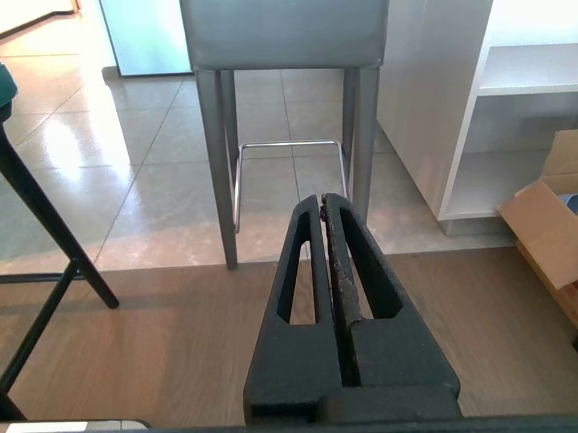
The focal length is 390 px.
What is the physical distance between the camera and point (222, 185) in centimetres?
92.0

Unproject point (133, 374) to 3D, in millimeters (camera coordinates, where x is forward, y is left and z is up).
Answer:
(832, 334, -341)

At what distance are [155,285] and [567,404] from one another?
38.04 inches

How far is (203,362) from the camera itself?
0.847 meters

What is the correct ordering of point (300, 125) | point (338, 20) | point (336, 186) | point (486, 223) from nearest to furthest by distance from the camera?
1. point (338, 20)
2. point (486, 223)
3. point (336, 186)
4. point (300, 125)

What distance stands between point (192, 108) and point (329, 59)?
56.12 inches

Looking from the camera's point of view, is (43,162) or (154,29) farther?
(154,29)

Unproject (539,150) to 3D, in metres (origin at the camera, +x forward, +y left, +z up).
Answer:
(1.287, -0.845, 0.225)

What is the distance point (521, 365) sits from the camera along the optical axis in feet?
2.659

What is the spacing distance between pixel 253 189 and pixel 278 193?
0.316 feet

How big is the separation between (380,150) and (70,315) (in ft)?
4.047

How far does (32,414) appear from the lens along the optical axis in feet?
2.527

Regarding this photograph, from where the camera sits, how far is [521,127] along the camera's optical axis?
1251mm

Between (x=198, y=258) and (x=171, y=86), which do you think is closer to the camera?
(x=198, y=258)

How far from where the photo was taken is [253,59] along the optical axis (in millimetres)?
748

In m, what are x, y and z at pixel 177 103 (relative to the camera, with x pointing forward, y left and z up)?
(2.084, 0.596, 0.607)

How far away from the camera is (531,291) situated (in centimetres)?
97.0

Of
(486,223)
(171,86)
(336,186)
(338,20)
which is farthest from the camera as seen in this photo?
(171,86)

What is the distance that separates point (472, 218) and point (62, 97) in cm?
220.9

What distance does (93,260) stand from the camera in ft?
3.668

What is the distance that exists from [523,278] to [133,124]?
5.686 feet

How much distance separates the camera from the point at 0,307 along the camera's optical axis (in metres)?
0.989

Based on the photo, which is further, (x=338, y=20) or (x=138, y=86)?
(x=138, y=86)
